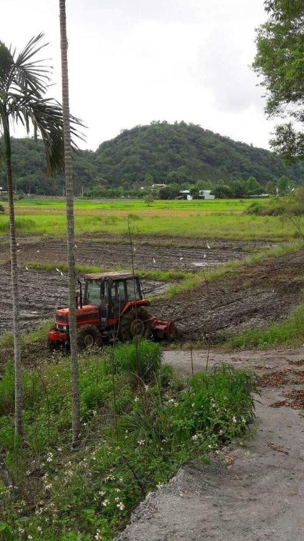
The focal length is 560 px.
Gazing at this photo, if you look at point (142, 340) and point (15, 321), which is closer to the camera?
point (15, 321)

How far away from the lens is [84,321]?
13.8m

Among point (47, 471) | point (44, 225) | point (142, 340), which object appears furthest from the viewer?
point (44, 225)

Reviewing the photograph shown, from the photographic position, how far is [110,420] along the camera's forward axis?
8.10m

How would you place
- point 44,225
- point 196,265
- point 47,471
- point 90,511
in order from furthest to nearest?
point 44,225
point 196,265
point 47,471
point 90,511

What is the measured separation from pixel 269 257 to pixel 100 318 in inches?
804

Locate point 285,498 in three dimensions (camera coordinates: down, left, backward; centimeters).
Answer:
(220, -129, -543)

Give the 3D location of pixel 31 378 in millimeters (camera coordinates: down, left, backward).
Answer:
(2040, 2282, -10539)

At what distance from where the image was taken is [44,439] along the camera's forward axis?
8.05m

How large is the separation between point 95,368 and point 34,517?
5480mm

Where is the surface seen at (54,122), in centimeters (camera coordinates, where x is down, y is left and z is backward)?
(-206, 135, -775)

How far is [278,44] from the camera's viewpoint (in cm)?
1340

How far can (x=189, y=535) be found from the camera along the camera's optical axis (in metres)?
4.82

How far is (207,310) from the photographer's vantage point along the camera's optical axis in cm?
1942

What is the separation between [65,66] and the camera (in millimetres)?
7189

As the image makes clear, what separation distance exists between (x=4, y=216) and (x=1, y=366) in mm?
51352

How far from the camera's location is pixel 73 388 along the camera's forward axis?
744 cm

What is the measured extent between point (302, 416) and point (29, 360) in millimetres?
7382

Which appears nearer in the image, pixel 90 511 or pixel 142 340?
pixel 90 511

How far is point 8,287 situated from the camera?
2495 cm

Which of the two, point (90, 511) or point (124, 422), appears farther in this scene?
point (124, 422)

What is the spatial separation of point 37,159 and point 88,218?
1806 inches

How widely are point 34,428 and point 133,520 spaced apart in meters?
3.68
